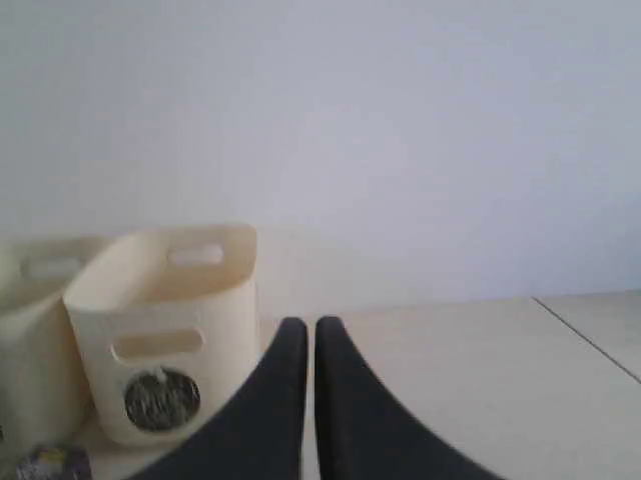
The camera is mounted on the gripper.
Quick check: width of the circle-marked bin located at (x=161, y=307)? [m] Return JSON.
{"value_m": 0.159}

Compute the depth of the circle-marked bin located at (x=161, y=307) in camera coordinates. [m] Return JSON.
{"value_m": 0.430}

